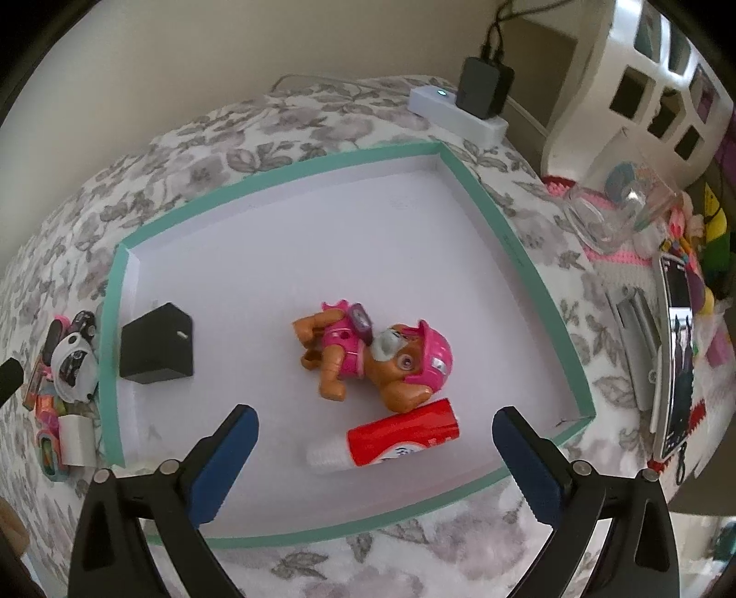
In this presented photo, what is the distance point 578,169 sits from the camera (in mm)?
226

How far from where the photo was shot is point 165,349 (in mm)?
130

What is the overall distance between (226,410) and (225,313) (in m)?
0.063

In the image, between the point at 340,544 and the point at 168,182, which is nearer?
the point at 340,544

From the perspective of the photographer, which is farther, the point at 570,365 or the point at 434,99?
the point at 434,99

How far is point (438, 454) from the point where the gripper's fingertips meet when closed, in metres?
0.050

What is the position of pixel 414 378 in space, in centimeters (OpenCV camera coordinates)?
(1.8, 2.4, 12.1)

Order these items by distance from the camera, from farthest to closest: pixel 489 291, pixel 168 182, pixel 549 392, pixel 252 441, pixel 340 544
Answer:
pixel 168 182
pixel 489 291
pixel 549 392
pixel 340 544
pixel 252 441

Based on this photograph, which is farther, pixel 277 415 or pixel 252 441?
pixel 277 415

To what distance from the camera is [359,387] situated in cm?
15.3

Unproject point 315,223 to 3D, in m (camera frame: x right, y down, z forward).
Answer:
(-0.042, -0.073, 0.195)

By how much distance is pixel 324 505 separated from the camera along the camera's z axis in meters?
0.129

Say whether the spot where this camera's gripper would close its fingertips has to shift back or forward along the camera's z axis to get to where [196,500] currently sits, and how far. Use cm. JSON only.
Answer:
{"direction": "back", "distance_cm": 7.4}

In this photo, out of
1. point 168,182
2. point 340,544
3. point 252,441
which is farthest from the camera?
point 168,182

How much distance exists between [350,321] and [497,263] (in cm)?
11.6

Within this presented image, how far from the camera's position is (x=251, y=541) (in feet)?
0.345

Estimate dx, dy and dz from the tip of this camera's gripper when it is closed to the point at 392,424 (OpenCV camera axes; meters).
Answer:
(0.008, 0.009, -0.006)

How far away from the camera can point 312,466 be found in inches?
5.38

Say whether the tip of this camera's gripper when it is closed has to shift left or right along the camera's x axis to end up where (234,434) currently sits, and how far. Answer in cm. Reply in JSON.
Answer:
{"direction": "left", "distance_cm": 4.8}

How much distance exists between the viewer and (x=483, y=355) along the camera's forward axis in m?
0.160

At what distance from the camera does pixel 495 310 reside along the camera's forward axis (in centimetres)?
17.0

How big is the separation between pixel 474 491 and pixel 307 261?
0.548 feet

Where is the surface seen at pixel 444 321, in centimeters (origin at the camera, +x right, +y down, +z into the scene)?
(4.3, -0.2, 16.8)

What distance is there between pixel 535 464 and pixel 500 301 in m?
0.124

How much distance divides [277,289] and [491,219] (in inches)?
6.03

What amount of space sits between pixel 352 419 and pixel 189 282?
0.154 meters

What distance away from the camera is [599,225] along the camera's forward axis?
7.36 inches
